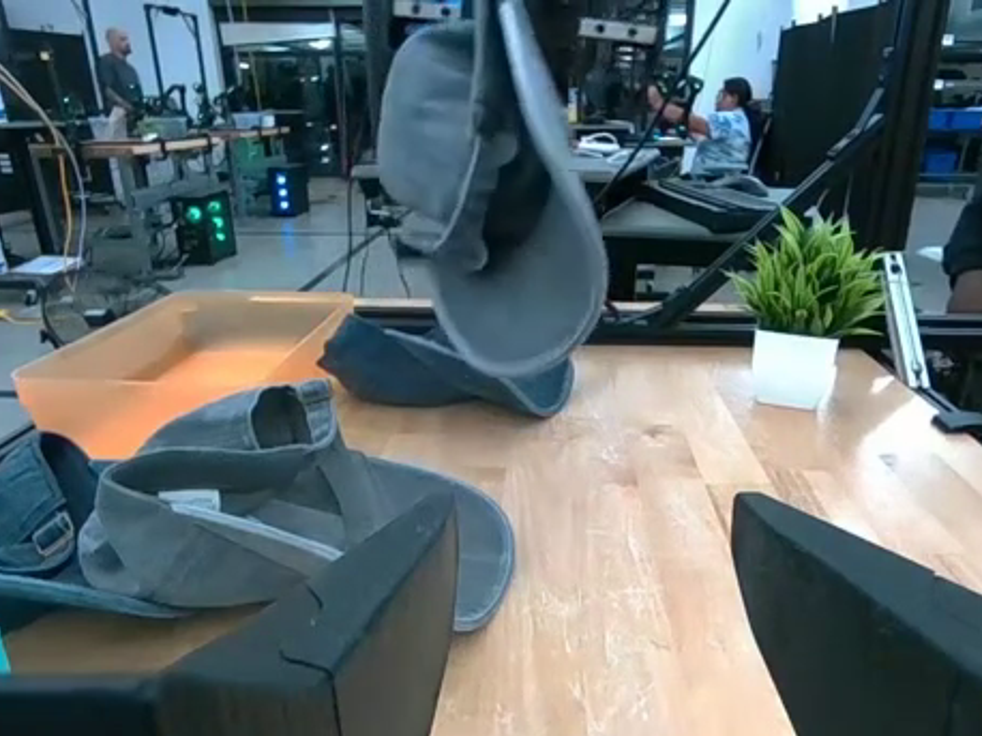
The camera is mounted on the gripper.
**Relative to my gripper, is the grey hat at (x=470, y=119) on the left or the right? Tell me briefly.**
Should be left.

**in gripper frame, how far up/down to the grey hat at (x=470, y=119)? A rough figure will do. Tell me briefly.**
Go 66 mm up.

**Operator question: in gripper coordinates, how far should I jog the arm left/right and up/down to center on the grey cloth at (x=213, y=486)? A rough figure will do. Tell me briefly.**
The gripper should go 175 mm left and 116 mm down.

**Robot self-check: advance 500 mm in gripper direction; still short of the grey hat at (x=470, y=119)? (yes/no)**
No.

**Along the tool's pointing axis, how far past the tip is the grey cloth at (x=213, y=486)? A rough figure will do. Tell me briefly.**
231 mm in the pointing direction.

